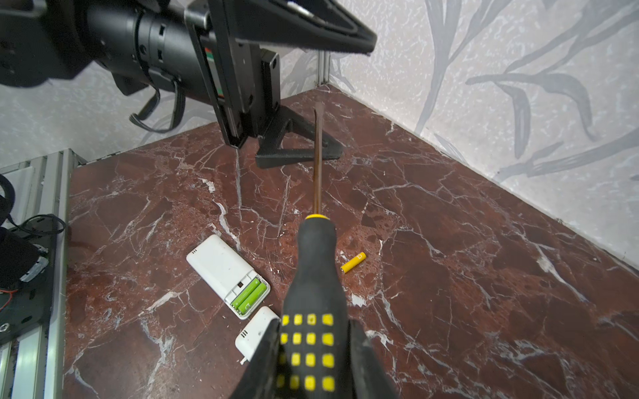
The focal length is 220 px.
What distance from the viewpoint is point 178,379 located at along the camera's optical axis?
0.258 metres

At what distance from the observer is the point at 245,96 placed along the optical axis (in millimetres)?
153

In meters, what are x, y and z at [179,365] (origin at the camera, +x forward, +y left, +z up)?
(0.266, 0.156, -0.182)

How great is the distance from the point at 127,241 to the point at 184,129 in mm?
333

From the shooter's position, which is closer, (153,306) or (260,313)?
(260,313)

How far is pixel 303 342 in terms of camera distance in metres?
0.066

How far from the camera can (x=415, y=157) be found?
50.0cm

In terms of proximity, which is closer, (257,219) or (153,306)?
(153,306)

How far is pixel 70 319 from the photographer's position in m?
0.299

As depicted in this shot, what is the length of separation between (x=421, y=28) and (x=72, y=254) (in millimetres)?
768

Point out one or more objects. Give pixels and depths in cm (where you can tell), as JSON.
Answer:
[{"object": "yellow battery", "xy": [353, 262], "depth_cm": 33.6}, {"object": "black-and-yellow screwdriver", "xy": [314, 276]}]

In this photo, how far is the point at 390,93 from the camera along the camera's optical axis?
61.2cm

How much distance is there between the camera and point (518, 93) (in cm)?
39.9

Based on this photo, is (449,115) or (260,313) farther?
(449,115)

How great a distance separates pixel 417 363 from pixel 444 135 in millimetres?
464

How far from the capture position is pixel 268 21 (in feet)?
0.367

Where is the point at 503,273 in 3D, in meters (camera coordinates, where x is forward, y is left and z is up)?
(0.332, -0.284, -0.100)

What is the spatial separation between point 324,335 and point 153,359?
0.314 m
